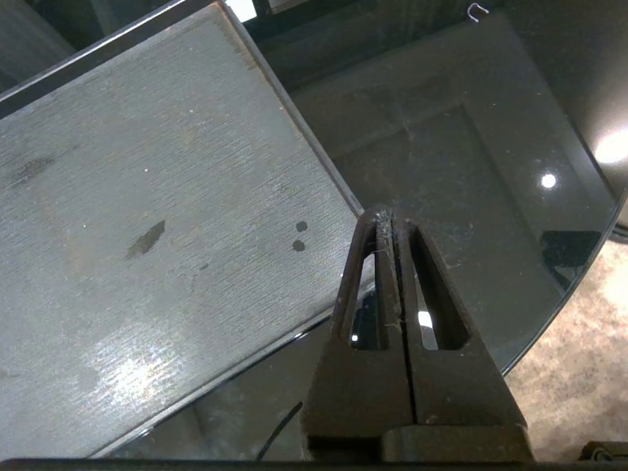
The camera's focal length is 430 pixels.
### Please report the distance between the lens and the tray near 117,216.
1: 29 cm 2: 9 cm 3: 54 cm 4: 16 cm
1

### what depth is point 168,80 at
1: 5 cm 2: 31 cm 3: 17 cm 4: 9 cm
2

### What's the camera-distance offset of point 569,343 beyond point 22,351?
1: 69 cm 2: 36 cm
2

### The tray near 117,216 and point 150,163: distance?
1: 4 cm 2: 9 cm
1

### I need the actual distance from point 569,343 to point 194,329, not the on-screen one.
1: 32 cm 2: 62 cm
2

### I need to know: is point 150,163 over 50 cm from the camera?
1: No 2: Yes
1

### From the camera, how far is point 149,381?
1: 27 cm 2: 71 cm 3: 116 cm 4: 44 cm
1

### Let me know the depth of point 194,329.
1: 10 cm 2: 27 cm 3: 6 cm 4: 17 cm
2

